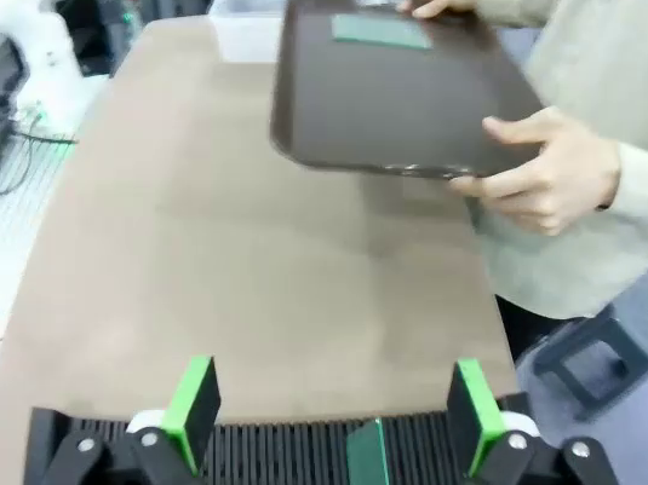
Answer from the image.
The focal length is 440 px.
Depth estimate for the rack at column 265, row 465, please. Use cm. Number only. 34.6
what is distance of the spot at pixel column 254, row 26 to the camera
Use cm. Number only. 67.8
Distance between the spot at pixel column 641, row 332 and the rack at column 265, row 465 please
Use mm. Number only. 1138
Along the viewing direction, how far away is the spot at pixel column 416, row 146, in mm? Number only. 364
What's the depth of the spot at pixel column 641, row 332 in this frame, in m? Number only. 0.974
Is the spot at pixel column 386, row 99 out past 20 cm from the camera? yes
